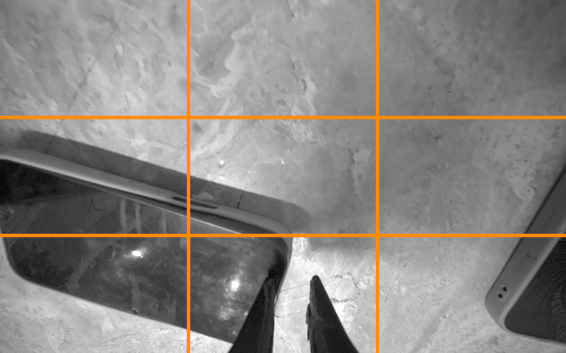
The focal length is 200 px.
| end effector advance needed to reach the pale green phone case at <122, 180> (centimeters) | 2.6 |
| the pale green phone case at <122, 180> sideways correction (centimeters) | left 8.2 |
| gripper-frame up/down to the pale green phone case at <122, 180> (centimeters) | up 4.0 |
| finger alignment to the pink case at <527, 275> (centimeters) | right 11.7, up 0.1 |
